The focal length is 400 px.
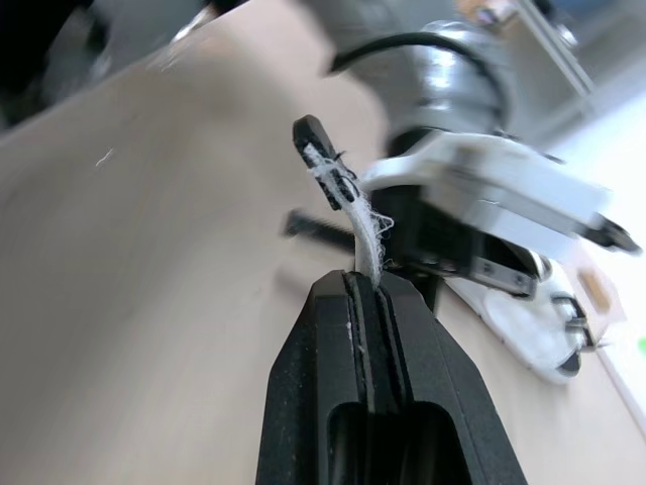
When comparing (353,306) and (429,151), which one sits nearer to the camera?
(353,306)

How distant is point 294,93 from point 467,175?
234 mm

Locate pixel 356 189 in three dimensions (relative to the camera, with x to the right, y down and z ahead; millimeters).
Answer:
(7, -11, 80)

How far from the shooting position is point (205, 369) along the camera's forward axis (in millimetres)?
161

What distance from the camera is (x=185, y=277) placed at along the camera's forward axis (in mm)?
175

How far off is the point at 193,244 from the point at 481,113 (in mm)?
154

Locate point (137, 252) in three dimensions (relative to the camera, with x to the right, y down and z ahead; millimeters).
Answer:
(-78, 3, 165)

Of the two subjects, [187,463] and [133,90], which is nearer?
[187,463]

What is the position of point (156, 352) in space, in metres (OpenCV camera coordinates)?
(-0.064, 0.041, 0.151)

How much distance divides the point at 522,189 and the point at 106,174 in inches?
6.43

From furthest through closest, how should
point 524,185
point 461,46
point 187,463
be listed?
point 461,46 > point 187,463 > point 524,185

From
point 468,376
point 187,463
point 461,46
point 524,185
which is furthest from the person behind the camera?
point 461,46

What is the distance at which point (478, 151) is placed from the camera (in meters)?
0.11

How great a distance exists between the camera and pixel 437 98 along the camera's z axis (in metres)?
0.19

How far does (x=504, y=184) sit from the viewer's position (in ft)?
0.35

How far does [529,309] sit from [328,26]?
26.6 centimetres

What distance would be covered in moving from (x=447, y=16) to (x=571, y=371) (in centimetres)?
35.2

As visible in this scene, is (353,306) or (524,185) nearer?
(353,306)

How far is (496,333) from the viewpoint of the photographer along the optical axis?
372 mm

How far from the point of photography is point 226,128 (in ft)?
0.79

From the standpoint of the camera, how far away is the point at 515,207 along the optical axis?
11.1 cm

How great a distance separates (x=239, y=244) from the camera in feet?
0.67

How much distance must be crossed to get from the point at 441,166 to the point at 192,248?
0.12m
